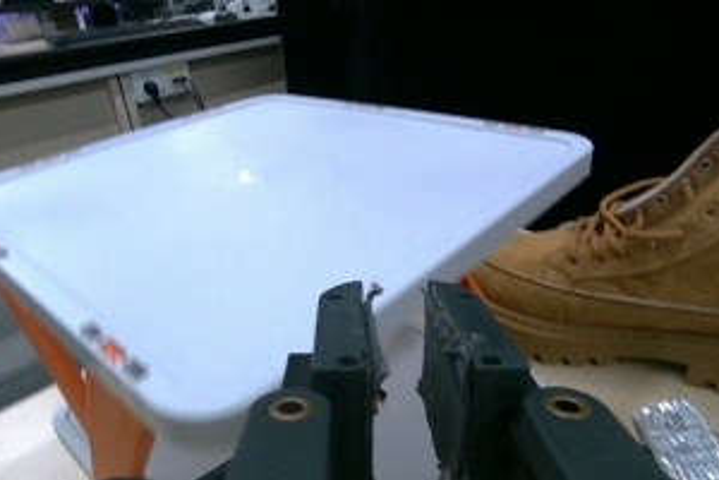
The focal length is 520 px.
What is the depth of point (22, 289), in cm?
18.1
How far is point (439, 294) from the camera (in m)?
0.104
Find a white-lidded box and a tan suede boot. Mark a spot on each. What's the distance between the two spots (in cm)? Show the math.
White-lidded box: at (243, 229), depth ≈ 20.7 cm
Tan suede boot: at (713, 274), depth ≈ 29.3 cm
Offset across the image ≈ 24.8 cm
Depth offset = 29.3 − 20.7 = 8.6 cm
Distance = √(offset across the image² + depth offset²) = √(24.8² + 8.6²) = 26.2 cm
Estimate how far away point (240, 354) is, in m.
0.141
